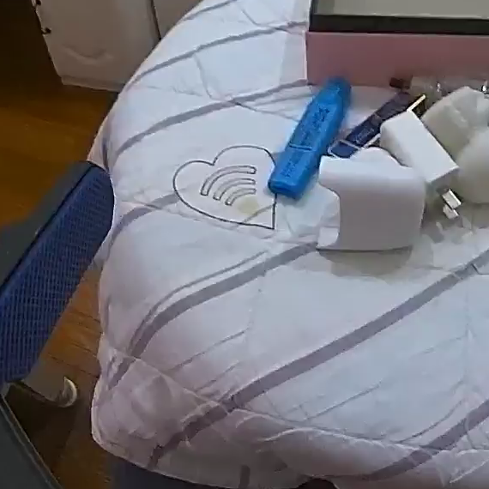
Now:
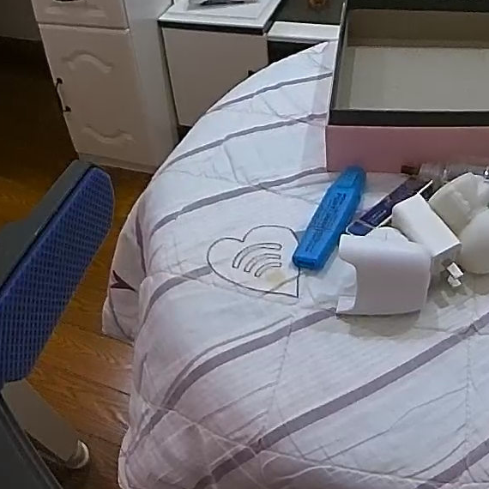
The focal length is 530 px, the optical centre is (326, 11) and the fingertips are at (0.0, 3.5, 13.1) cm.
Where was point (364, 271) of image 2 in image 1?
[348, 199]
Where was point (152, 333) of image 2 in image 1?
[114, 271]
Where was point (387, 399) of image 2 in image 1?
[375, 349]
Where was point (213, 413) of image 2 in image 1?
[181, 363]
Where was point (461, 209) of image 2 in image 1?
[459, 128]
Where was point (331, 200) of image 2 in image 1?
[312, 116]
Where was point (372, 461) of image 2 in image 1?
[358, 423]
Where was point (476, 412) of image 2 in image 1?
[476, 365]
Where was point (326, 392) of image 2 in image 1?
[306, 341]
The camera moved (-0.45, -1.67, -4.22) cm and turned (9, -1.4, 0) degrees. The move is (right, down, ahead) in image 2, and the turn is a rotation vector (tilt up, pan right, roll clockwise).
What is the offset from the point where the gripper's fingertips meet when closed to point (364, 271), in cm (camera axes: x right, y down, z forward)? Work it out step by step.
Same point in image 1: (348, 199)
Lens distortion: too large to triangulate
Estimated depth ≈ 27.4 cm
Right of the camera ≈ 2.1 cm
Down from the camera ≈ 14.7 cm
From the fingertips = (right, down, depth) - fingertips = (2.1, 14.7, 27.4) - (0.0, 3.5, 13.1) = (2.1, 11.2, 14.3) cm
Is that point where the fingertips would close? no
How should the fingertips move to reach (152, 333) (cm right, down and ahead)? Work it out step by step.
Same point in image 1: (114, 271)
Lens distortion: too large to triangulate
Estimated depth ≈ 28.4 cm
Right of the camera ≈ -11.3 cm
Down from the camera ≈ 20.8 cm
From the fingertips = (right, down, depth) - fingertips = (-11.3, 20.8, 28.4) - (0.0, 3.5, 13.1) = (-11.3, 17.3, 15.3) cm
Is that point where the fingertips would close? no
